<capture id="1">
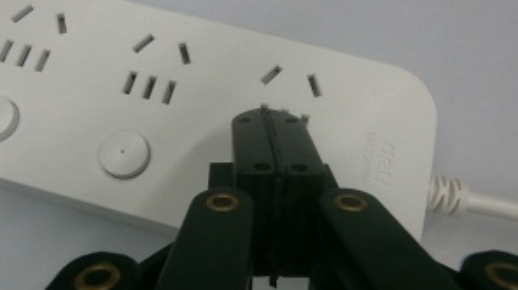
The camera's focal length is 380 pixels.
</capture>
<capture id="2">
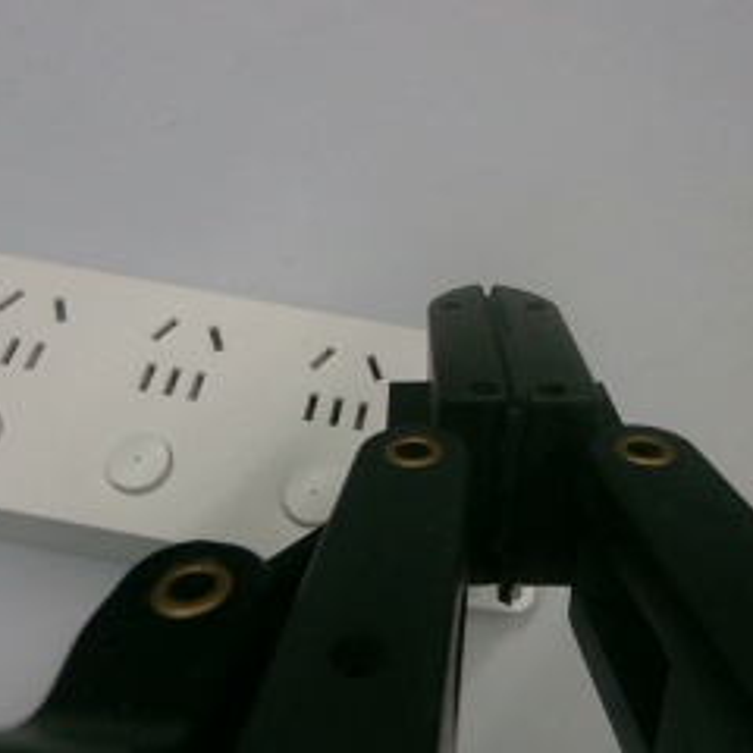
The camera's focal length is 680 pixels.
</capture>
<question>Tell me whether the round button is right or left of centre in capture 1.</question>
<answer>left</answer>
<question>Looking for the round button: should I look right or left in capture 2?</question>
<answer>left</answer>
